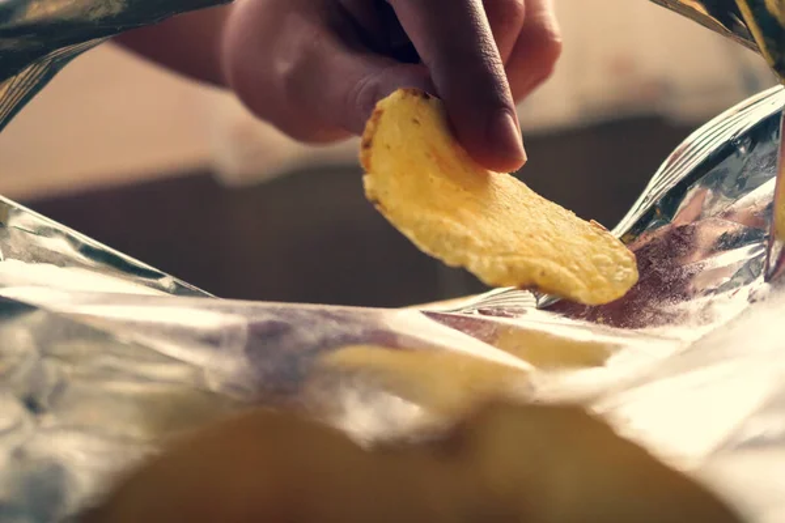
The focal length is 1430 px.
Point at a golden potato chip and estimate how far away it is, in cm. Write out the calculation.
Location: (483, 209)
Endpoints: (363, 136), (622, 296)
Size in pixels = sqrt((622 - 363)^2 + (296 - 136)^2) = 304 px
Actual size ≈ 5.5 cm
Depth = focal length * actual size / size in pixels = 1430 * 5.5 / 304 = 25.9 cm
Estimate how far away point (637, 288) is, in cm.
26.1
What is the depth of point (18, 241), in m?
0.265
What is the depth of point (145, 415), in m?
0.216
